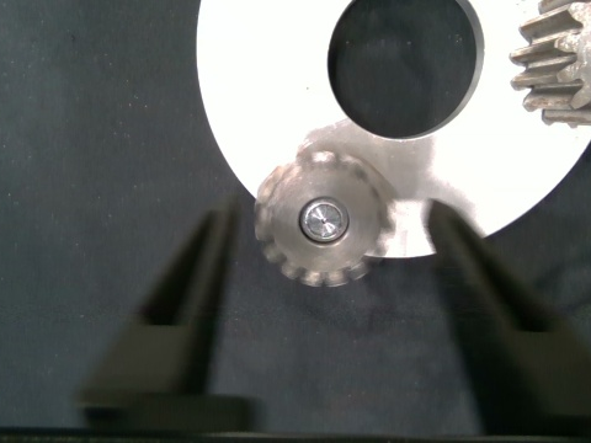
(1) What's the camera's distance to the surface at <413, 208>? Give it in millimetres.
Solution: 146 millimetres.
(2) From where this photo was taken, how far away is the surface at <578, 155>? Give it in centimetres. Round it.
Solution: 14 centimetres.
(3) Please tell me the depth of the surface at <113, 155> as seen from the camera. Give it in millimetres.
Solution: 152 millimetres.
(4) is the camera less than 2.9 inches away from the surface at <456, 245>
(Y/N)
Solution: N.
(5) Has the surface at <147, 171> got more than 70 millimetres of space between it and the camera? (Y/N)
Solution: Y.
